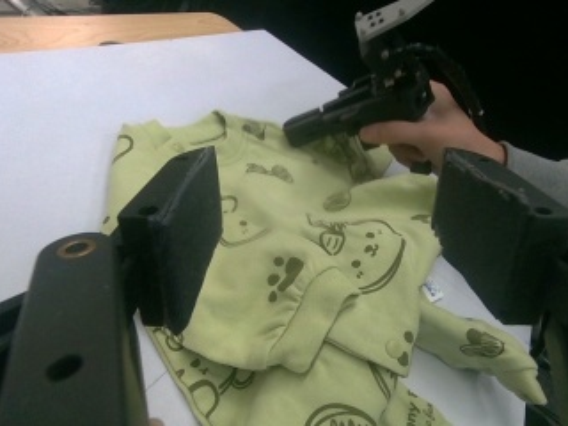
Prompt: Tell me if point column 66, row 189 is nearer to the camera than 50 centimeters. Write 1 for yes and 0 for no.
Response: 1

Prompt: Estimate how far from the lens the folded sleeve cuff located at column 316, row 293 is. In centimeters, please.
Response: The camera is 21.8 centimeters from the folded sleeve cuff located at column 316, row 293.

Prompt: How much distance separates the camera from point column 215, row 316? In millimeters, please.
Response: Approximately 226 millimeters.

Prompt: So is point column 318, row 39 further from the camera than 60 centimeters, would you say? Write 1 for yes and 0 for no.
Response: 1

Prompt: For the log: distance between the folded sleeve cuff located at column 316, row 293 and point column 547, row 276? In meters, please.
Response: About 0.151 meters.

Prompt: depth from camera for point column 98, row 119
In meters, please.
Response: 0.323 meters.

